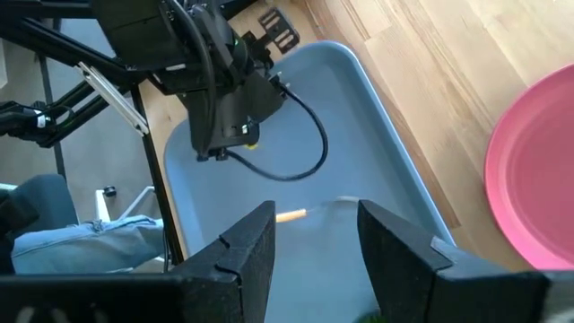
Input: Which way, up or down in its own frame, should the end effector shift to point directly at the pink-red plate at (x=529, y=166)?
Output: down
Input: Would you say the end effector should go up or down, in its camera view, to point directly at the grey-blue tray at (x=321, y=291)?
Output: down
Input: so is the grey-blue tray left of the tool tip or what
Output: No
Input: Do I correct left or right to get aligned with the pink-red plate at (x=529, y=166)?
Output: right
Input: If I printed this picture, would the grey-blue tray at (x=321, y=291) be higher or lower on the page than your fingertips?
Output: Lower
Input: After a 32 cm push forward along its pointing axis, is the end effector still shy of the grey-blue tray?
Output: No
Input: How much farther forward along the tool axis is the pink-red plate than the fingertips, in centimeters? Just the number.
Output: 20.4
